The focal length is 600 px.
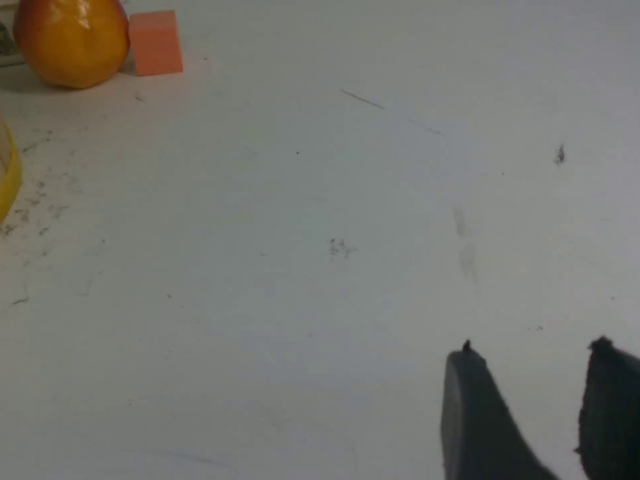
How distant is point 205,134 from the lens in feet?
1.326

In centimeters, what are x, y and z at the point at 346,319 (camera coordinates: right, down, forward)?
(1.2, 3.7, 28.2)

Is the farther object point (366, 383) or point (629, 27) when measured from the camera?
point (629, 27)

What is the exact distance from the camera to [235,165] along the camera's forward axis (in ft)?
1.234

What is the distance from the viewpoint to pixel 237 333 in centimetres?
27.8

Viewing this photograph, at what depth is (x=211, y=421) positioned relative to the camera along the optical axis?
245mm

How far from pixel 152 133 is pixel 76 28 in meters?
0.094

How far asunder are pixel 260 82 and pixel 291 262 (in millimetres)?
193

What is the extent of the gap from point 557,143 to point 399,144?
0.094m

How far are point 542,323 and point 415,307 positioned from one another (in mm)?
56

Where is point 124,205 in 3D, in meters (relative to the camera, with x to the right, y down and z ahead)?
(-0.115, -0.021, 0.353)

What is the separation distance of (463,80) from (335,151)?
12.1cm

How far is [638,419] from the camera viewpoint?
0.090 metres

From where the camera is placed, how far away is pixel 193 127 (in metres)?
0.411

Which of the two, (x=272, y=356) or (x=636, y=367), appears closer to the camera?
(x=636, y=367)

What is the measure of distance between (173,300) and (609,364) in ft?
0.748

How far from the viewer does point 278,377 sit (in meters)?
0.260

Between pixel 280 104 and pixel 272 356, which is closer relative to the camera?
pixel 272 356

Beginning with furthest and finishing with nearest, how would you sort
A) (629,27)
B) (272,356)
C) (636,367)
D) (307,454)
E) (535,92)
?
(629,27) → (535,92) → (272,356) → (307,454) → (636,367)

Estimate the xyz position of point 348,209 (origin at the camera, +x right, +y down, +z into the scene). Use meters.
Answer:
(0.016, -0.017, 0.340)

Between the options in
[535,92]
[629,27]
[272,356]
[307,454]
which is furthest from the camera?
[629,27]

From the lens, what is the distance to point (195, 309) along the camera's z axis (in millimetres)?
290

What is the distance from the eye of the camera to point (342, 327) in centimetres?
27.9
